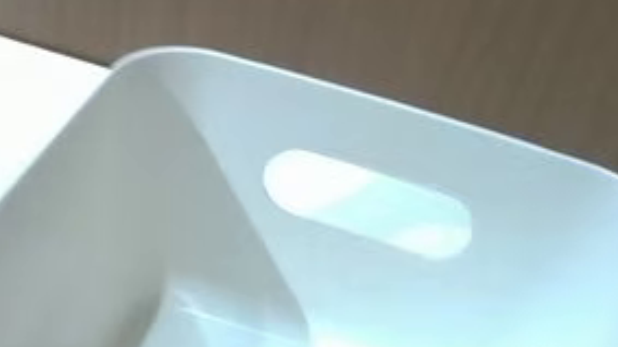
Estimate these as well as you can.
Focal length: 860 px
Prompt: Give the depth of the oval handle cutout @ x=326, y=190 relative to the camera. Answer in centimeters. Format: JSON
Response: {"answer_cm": 32.0}

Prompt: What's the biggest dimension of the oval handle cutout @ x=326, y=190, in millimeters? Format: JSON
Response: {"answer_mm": 79}

